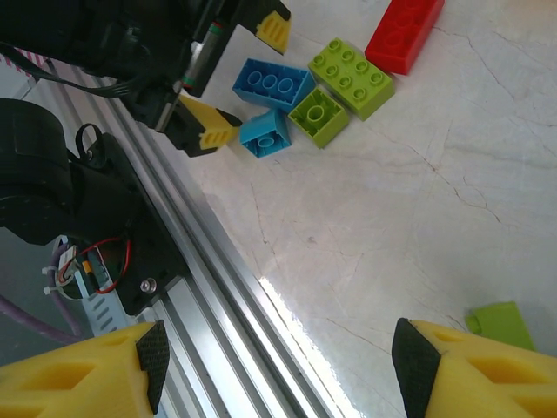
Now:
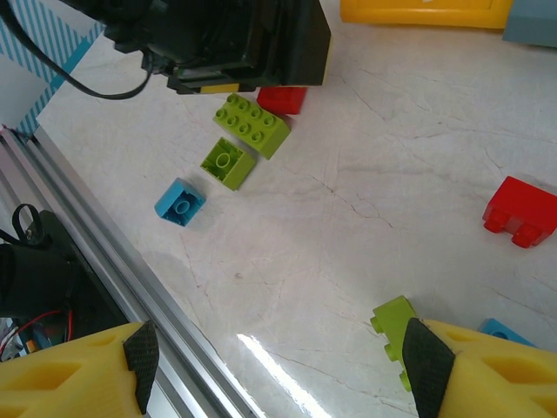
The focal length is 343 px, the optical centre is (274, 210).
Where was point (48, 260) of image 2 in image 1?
[112, 187]
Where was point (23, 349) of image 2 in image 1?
[79, 269]
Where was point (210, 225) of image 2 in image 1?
[286, 180]
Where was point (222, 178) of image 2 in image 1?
[312, 134]
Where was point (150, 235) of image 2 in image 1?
[218, 179]
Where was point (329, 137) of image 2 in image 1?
[440, 107]
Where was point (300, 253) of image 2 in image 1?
[386, 230]
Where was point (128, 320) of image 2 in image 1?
[185, 261]
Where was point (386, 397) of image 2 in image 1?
hidden
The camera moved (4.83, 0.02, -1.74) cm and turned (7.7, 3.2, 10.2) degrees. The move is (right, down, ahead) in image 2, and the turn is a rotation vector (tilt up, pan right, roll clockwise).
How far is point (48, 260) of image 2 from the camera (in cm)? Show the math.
Match in image 1: (112, 187)
Lens distortion: small
Corrected for the turn = (112, 187) rotated by (-7.7, -3.2, -10.2) degrees = (90, 265)
Disparity in x = 90 - 48 = 42 px
Pixels from centre = 90 - 274 = -184 px
Depth = (focal length × move right - pixels from centre × move ahead) / disparity = (343 × 4.83 - (-184) × (-1.74)) / 42 = (1656.69 - 320.16) / 42 = 1336.53 / 42 = 31.8 cm
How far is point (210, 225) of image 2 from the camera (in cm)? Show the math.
Match in image 1: (286, 180)
Lens distortion: small
Corrected for the turn = (286, 180) rotated by (-7.7, -3.2, -10.2) degrees = (266, 226)
Disparity in x = 266 - 210 = 56 px
Pixels from centre = 266 - 274 = -8 px
Depth = (focal length × move right - pixels from centre × move ahead) / disparity = (343 × 4.83 - (-8) × (-1.74)) / 56 = (1656.69 - 13.92) / 56 = 1642.77 / 56 = 29.3 cm
